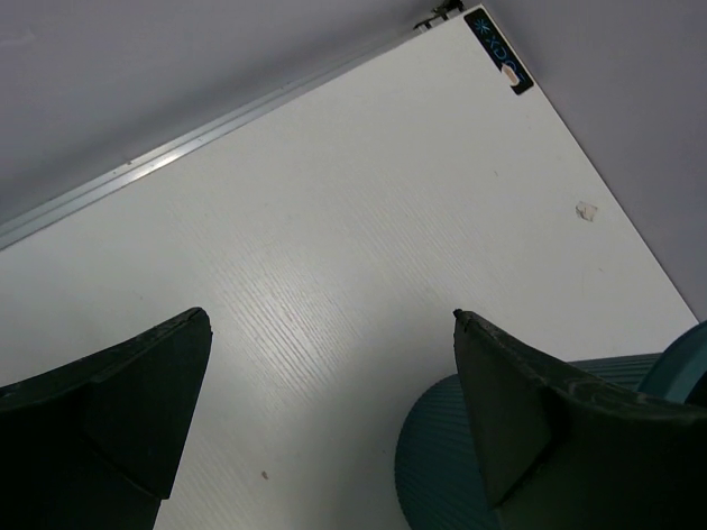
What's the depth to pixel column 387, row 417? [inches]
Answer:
Along the camera's viewing axis, pixel column 387, row 417 is 15 in out.
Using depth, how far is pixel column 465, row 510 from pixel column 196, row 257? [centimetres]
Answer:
From pixel column 465, row 510 to pixel column 196, row 257 it is 26 cm.
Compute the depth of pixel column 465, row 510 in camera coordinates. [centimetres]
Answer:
The range from the camera to pixel column 465, row 510 is 26 cm.
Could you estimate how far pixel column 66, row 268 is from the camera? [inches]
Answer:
Pixel column 66, row 268 appears at a camera distance of 13 in.
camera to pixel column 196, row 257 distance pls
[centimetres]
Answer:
Pixel column 196, row 257 is at a depth of 35 cm.
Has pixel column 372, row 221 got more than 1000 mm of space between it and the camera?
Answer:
No
